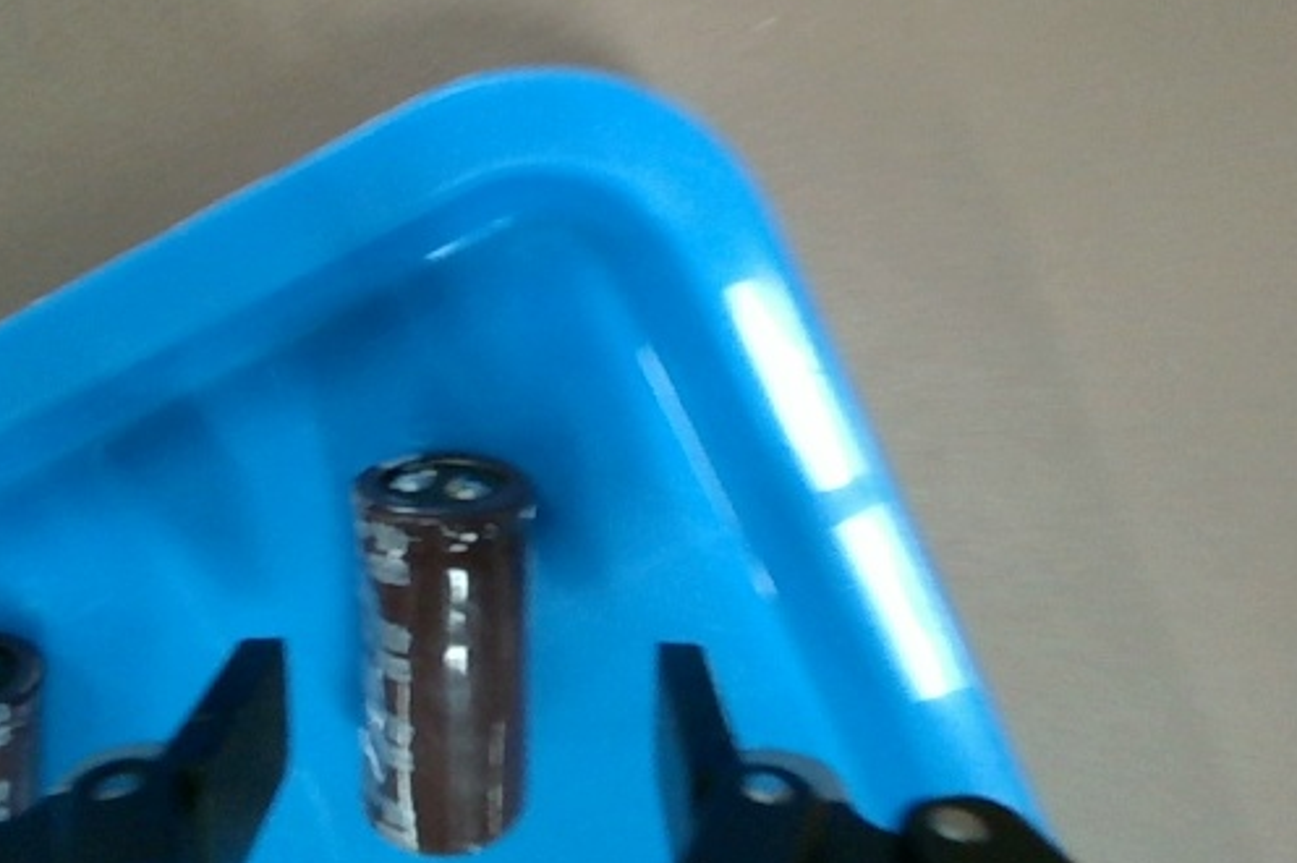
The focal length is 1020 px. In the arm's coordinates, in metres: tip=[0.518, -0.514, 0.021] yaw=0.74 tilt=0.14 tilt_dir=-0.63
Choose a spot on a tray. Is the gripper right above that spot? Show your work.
Tray: at (605, 142)
Spot straight below the gripper: (468, 717)
Gap right in the image ≈ 0.022 m
Gap up in the image ≈ 0.094 m
Image right, in the arm's axes = (cos(yaw), sin(yaw)) = (cos(0.74), sin(0.74)) = (0.738, 0.674)
Image up, in the arm's axes = (-sin(yaw), cos(yaw)) = (-0.674, 0.738)
Move = gap right · image right + gap up · image up = 0.022 · (0.738, 0.674) + 0.094 · (-0.674, 0.738) = (-0.047, 0.084) m
Goal = tip + move = (0.518, -0.514) + (-0.047, 0.084) = (0.471, -0.430) m
Length of the move = √((-0.047)² + 0.084²) = 0.096 m
Lined up (within 0.02 m)? 0.096 ≥ 0.02, so no
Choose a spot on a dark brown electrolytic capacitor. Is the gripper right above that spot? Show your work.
Dark brown electrolytic capacitor: at (445, 649)
Spot straight below the gripper: (468, 717)
Gap right in the image ≈ -0.003 m
Gap up in the image ≈ 0.013 m
Image right, in the arm's axes = (cos(yaw), sin(yaw)) = (cos(0.74), sin(0.74)) = (0.738, 0.674)
Image up, in the arm's axes = (-sin(yaw), cos(yaw)) = (-0.674, 0.738)
Move = gap right · image right + gap up · image up = -0.003 · (0.738, 0.674) + 0.013 · (-0.674, 0.738) = (-0.011, 0.008) m
Goal = tip + move = (0.518, -0.514) + (-0.011, 0.008) = (0.507, -0.506) m
Length of the move = √((-0.011)² + 0.008²) = 0.014 m
Lined up (within 0.02 m)? 0.014 < 0.02, so yes
